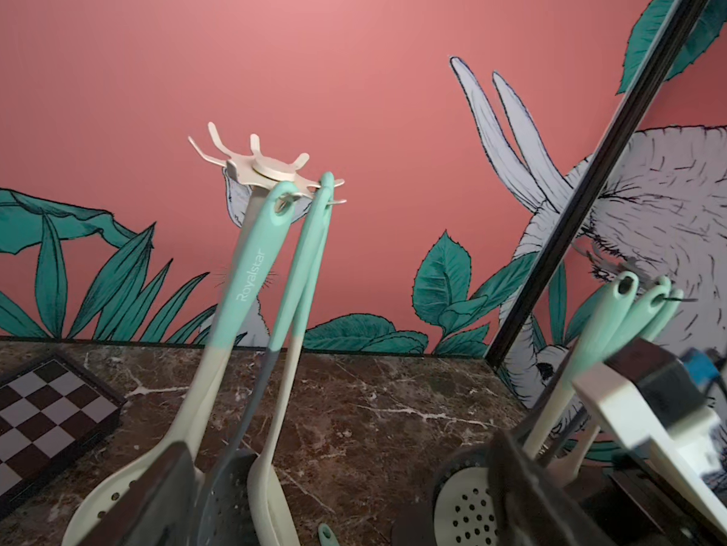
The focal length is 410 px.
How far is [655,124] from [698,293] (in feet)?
1.036

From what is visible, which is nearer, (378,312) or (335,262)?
(335,262)

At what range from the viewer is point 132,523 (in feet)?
0.233

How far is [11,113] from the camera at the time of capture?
0.447 metres

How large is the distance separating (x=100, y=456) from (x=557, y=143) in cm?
90.9

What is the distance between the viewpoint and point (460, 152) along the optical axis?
76.4 cm

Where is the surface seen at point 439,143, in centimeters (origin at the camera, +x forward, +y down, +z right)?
(73.5, -22.4, 13.6)

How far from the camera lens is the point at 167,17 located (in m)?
0.465

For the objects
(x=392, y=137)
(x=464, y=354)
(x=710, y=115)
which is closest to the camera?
(x=392, y=137)

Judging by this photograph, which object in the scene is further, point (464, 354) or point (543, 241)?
point (464, 354)

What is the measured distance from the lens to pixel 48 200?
50.9 centimetres

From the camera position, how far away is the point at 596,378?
0.761 feet

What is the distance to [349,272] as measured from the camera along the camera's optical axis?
792 mm

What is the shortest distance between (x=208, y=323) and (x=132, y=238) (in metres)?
0.193

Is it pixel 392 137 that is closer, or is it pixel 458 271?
pixel 392 137

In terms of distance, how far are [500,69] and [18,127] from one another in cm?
73.1

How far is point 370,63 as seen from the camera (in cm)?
60.9

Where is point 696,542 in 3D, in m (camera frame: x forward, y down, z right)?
(0.226, 0.122, 0.163)

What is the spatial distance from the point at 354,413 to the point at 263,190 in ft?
1.785

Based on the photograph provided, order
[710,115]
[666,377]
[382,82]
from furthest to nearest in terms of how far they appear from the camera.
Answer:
[710,115], [382,82], [666,377]

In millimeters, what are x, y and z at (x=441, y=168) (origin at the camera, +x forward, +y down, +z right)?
(764, -187, 143)

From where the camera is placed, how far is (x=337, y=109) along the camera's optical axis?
622 mm

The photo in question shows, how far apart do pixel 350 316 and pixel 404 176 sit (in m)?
0.287
